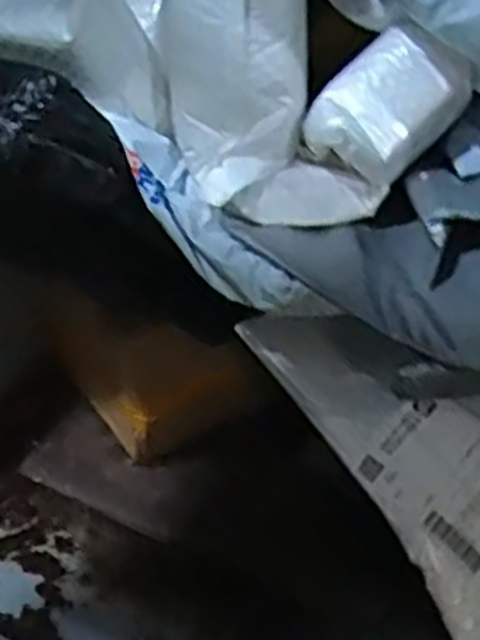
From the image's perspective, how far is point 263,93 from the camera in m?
0.555

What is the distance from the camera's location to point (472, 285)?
53.1 cm

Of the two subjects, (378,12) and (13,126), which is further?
(378,12)

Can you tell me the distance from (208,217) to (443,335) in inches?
6.04

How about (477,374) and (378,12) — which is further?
(378,12)

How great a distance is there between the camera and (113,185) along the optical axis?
575mm

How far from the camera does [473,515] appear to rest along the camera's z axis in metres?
0.561

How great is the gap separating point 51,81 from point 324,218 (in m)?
0.188

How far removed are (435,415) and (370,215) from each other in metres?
0.131

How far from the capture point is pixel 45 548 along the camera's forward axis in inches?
28.02

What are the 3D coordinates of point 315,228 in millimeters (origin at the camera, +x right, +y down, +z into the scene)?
(47, -57, 597)

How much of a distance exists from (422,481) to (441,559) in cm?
4.6

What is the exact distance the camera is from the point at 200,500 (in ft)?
2.560

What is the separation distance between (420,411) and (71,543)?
30.6 centimetres

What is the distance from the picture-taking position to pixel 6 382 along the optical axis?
31.71 inches

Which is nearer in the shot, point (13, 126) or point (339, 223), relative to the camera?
point (13, 126)

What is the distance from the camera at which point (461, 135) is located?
24.24 inches

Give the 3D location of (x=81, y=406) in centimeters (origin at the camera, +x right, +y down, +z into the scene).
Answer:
(-14.5, 8.0, 84.7)

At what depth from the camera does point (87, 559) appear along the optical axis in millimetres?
716

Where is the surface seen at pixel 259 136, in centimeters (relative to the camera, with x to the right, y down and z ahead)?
(1.1, -11.0, 56.8)

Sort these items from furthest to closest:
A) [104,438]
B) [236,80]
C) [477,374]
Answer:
[104,438] > [236,80] > [477,374]

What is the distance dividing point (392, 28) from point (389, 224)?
121 mm

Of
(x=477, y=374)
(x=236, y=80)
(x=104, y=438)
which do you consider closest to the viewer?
(x=477, y=374)
